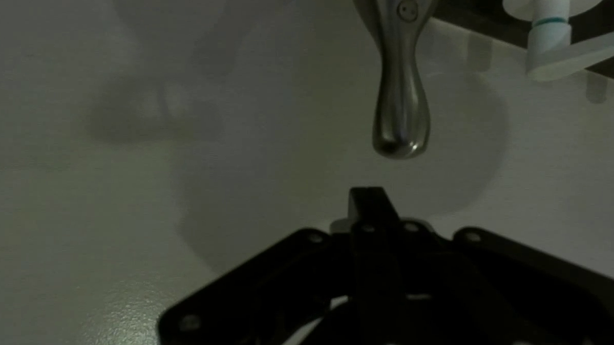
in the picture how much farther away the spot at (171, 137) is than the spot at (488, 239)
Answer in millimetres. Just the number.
169

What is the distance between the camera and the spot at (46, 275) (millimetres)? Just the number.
282

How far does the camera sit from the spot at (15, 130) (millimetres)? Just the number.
264

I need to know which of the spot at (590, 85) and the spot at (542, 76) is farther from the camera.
spot at (590, 85)

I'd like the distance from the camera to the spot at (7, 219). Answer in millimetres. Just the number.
271

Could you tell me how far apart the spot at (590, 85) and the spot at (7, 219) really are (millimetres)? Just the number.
520

